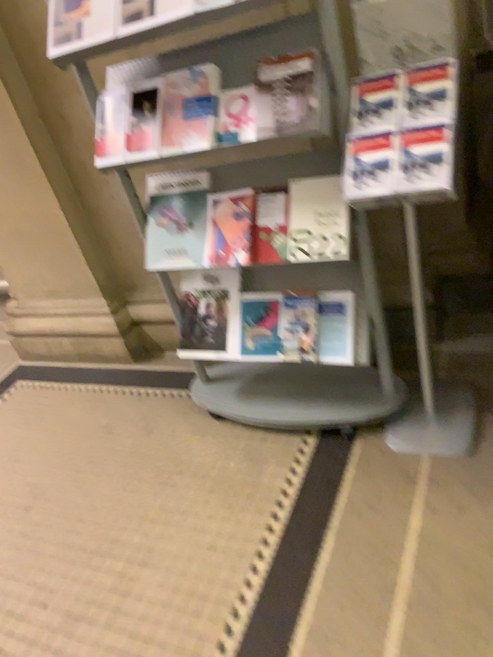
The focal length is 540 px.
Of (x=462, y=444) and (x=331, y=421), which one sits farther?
(x=331, y=421)

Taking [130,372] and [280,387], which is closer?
[280,387]

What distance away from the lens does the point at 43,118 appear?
2021 millimetres

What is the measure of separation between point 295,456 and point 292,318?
1.43 feet

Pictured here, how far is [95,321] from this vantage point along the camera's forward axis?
2.39 meters

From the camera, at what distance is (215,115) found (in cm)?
132

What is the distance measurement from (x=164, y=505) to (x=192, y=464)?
0.17m

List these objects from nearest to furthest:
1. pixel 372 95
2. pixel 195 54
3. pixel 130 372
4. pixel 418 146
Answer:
pixel 418 146
pixel 372 95
pixel 195 54
pixel 130 372

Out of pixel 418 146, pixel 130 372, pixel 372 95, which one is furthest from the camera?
pixel 130 372

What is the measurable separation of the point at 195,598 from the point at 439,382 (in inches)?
38.6

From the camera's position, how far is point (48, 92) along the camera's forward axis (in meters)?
1.97

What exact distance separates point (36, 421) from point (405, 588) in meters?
1.63

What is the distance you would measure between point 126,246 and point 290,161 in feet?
3.18

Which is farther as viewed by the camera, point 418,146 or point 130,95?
point 130,95

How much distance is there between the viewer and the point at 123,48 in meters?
1.25

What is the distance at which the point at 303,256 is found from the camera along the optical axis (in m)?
1.38

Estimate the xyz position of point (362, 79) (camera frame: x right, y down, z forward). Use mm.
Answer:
(268, -554, 1244)

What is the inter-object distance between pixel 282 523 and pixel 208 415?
57cm

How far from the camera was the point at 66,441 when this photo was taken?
2.08m

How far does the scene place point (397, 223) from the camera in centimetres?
139

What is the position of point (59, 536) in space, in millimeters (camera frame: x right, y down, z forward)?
(-576, 665, 1680)

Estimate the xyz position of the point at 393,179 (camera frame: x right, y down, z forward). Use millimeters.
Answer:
(310, -298, 1140)

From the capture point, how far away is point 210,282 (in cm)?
174
